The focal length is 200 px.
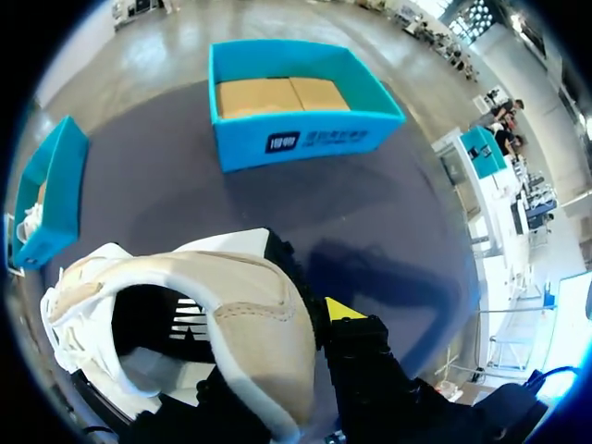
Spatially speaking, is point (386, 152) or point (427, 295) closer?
point (427, 295)

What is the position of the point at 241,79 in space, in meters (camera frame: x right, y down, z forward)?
(-0.180, -0.399, 0.389)

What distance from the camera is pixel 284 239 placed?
0.345 m

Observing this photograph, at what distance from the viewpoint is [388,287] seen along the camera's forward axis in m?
0.385

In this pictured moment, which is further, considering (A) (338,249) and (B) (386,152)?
(B) (386,152)

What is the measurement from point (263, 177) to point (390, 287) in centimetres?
35.3

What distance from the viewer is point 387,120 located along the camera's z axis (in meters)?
0.321

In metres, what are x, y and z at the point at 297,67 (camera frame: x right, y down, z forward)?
(-0.032, -0.445, 0.404)

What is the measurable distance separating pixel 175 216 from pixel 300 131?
267 millimetres

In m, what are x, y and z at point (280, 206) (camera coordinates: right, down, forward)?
(-0.052, -0.038, 0.356)

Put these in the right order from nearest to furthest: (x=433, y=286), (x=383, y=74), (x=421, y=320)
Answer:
(x=421, y=320), (x=433, y=286), (x=383, y=74)

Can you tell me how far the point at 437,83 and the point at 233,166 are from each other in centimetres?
474.7

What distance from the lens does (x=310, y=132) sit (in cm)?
30.4

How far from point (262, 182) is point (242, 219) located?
8.1 cm

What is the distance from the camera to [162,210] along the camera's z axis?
11.28 inches

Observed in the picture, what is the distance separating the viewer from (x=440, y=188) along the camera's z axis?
524 mm

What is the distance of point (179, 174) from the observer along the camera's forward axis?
1.018 feet

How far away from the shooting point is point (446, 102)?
2.537 m

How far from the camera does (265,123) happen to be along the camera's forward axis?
0.244 meters

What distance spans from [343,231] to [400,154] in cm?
31.5

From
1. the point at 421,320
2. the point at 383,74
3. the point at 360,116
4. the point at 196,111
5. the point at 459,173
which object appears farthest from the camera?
the point at 383,74

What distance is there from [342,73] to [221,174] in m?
0.449

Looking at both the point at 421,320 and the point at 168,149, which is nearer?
the point at 168,149
